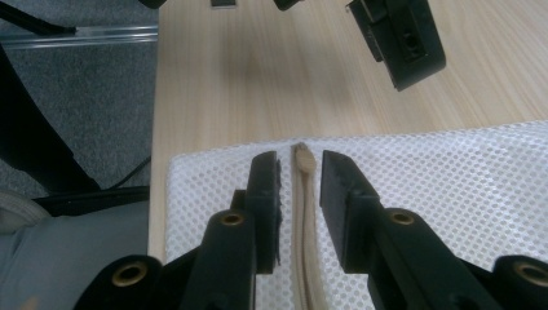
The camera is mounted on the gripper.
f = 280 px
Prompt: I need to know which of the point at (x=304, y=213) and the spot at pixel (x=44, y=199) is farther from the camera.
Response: The spot at pixel (x=44, y=199)

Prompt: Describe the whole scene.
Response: A black gripper reaches over a light wooden table, with its two jaws on either side of a narrow beige strip lying on a white textured mat. More black equipment shows at the top of the picture. On the left are a grey carpeted floor and part of a grey seat.

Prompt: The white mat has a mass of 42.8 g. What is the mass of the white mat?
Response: 42.8 g

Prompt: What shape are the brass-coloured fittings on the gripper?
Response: Round, like rings

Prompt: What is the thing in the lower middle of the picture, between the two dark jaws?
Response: It is a long, narrow beige strip that looks like a folded strap or cord.

